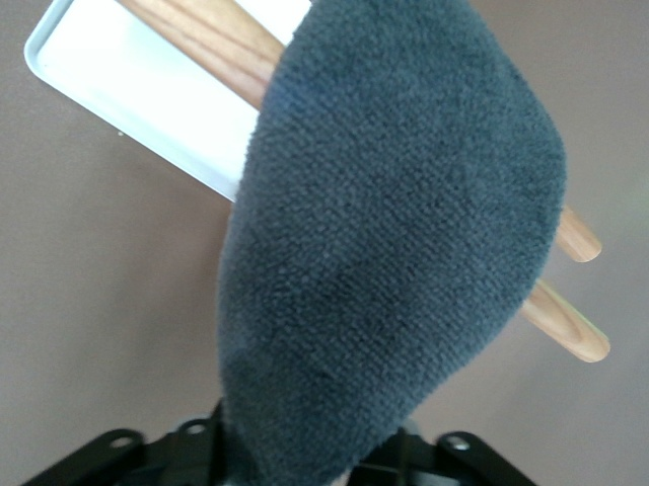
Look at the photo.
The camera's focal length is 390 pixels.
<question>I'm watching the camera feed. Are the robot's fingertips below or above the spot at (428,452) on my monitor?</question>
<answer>Above.</answer>
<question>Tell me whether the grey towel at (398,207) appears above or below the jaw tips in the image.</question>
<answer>Above.</answer>
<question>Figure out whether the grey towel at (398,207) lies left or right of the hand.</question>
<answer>Right.</answer>
